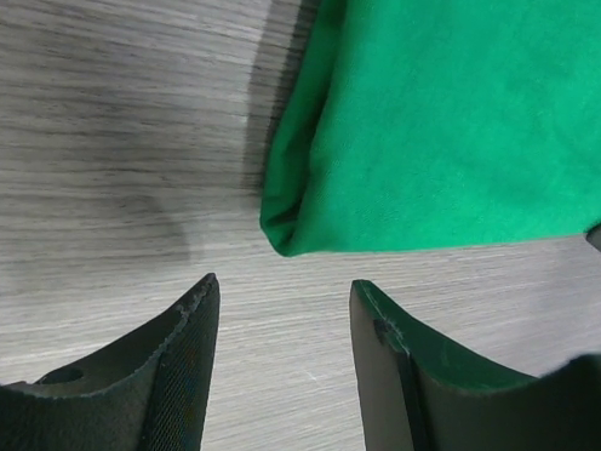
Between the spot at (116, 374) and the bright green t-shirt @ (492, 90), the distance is 14.7 centimetres.
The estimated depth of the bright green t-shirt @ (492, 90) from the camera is 16.2 centimetres.
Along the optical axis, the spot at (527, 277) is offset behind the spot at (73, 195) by 15.7 centimetres.
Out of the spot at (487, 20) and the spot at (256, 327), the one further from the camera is the spot at (256, 327).
